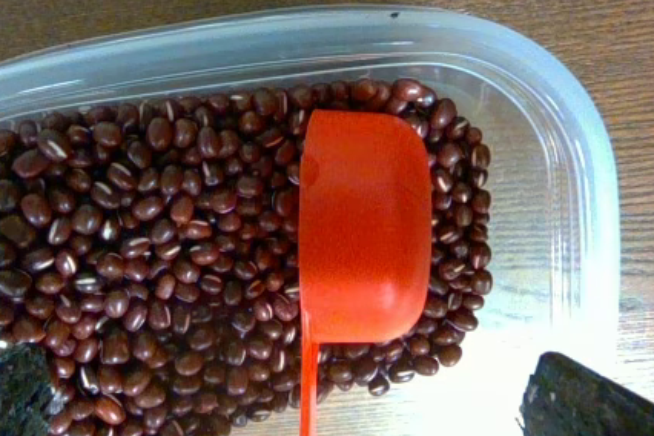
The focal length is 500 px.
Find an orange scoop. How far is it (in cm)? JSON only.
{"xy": [366, 191], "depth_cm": 10.5}
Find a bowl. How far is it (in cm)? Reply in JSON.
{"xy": [441, 422], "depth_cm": 19.6}
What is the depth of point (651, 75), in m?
0.165
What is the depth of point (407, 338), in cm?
14.5
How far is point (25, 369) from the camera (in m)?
0.086
